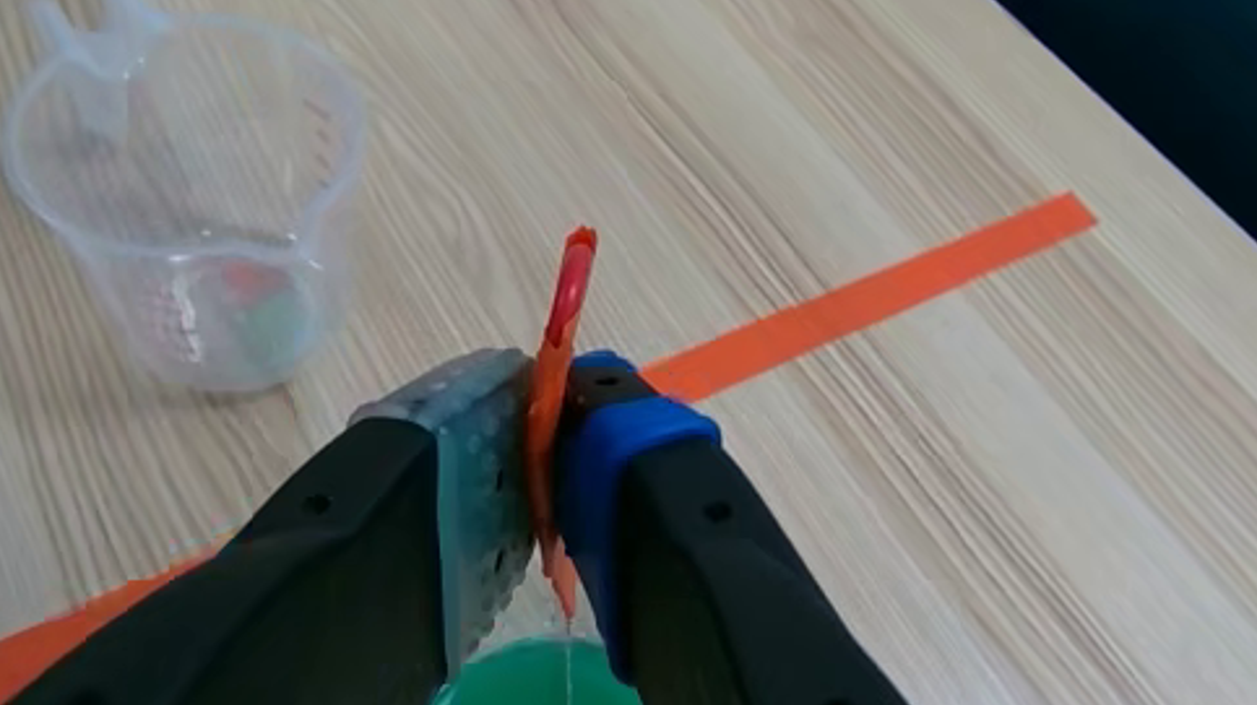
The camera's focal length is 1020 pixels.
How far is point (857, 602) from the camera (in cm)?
31.9
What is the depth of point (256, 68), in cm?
31.3
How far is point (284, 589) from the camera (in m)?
0.077
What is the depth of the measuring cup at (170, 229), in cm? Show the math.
Actual size ≈ 10.9 cm
Edges: (143, 366), (213, 17)
Size in pixels = √((213 - 143)² + (366 - 17)²) = 356 px
Distance from the camera = focal length × actual size / size in pixels = 1020 × 10.9 / 356 = 31.2 cm
